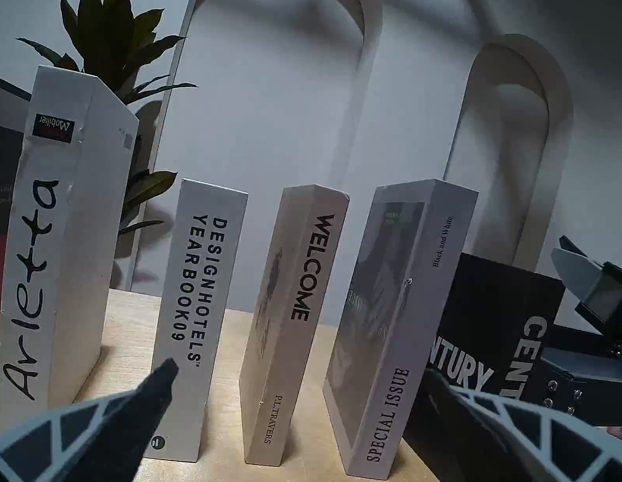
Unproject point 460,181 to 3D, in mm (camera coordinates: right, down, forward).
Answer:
(827, -338, 2109)

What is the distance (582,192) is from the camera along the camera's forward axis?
2136 millimetres

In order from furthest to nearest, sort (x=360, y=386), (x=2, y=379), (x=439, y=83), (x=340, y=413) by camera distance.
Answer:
(x=439, y=83), (x=340, y=413), (x=360, y=386), (x=2, y=379)

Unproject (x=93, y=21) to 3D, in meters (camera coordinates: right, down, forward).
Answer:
(-0.639, -0.663, 1.060)

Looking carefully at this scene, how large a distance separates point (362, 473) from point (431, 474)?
0.083 m

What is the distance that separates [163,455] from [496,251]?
2318mm

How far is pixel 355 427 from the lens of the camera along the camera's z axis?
32.9cm

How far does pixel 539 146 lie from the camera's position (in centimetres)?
224.1

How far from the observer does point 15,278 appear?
23.2cm

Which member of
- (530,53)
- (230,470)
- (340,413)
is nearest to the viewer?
(230,470)

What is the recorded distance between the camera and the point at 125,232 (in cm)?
141.4

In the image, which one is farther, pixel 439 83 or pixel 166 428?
pixel 439 83

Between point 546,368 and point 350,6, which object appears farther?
point 350,6

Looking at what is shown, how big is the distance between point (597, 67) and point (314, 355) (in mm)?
2588

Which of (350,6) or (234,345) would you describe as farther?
(350,6)

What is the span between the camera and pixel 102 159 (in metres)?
0.286

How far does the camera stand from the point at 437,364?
0.388 m

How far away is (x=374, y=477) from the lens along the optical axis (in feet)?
1.053

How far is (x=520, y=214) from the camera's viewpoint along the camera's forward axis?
2257 millimetres

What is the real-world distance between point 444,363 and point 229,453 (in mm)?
229

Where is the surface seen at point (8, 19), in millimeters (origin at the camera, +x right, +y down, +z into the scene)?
(-1248, -948, 1367)

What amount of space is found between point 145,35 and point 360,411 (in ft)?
4.269

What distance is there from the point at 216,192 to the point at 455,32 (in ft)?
6.368
